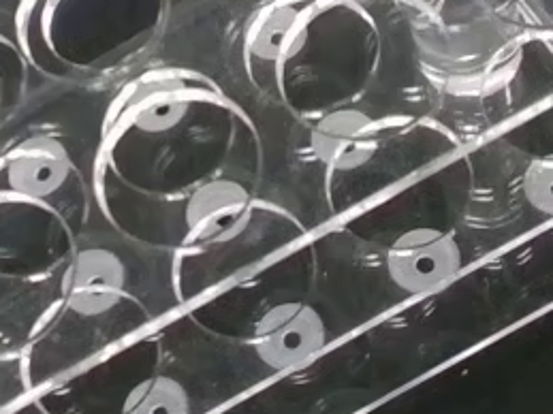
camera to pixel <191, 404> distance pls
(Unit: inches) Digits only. 8.2
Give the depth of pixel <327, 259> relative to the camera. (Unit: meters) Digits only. 0.214
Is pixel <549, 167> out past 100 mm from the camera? yes
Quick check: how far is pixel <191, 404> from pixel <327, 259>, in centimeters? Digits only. 3.2
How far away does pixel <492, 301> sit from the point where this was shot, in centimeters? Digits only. 20.9
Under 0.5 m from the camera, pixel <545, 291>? yes
